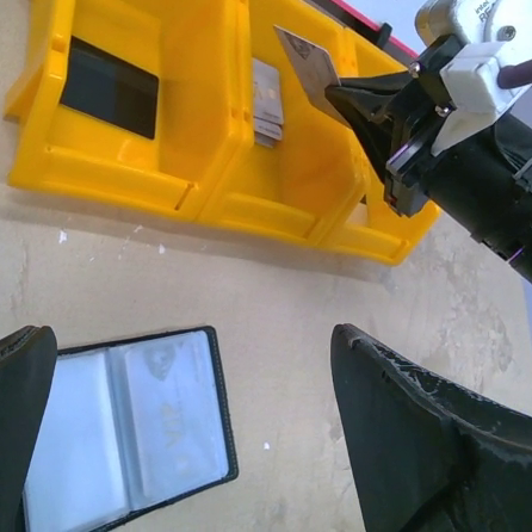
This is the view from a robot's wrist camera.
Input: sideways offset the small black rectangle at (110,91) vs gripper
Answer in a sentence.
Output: Centering the tool tip on the small black rectangle at (110,91) calls for a sideways translation of 6.5 centimeters left.
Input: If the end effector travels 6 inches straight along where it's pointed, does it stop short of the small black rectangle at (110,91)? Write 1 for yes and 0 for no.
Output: 1
